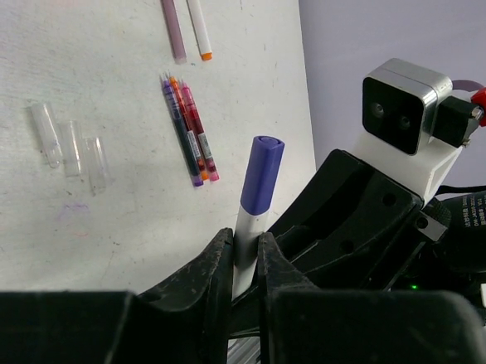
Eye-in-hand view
Compared with the jaws, is the white pen near (196, 12) on the left or the right? Tell me briefly. Answer: Pretty sure it's left.
Along the approach axis, how far is the white pen near (196, 12) ahead of the jaws in millimeters? Tell me briefly. Answer: Still 337 millimeters.
